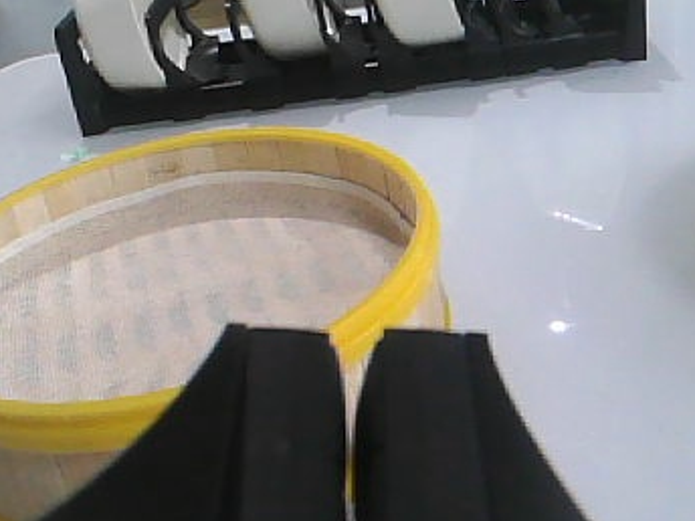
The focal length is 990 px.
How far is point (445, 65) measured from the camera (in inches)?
26.75

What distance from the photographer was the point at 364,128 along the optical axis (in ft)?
2.121

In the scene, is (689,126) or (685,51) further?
(685,51)

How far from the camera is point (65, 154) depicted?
2.241ft

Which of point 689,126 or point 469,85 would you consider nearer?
point 689,126

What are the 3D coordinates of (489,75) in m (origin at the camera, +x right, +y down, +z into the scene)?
(0.099, -0.129, 0.681)

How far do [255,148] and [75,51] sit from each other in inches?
10.01

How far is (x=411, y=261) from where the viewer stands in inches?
14.47

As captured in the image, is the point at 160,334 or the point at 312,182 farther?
the point at 312,182

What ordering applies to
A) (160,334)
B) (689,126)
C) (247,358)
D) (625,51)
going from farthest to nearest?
(625,51) > (689,126) > (160,334) > (247,358)

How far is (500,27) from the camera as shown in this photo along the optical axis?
696 mm

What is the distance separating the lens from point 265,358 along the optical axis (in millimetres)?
107

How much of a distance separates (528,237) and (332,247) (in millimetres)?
105

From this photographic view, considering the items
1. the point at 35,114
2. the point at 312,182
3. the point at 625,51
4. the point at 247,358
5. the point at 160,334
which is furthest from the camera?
the point at 35,114

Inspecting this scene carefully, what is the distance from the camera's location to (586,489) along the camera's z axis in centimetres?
34.5

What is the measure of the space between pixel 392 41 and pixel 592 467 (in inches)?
15.87

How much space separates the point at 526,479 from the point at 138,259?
15.97 inches

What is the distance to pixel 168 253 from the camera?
47.8 cm

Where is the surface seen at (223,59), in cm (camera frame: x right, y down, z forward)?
(-9.9, -16.0, 77.9)

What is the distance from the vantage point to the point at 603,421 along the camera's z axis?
0.372 metres

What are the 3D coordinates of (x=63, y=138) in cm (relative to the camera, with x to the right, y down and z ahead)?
(-20.4, -8.8, 71.0)

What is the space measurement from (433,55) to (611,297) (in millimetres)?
293

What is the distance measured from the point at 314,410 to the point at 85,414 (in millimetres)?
237
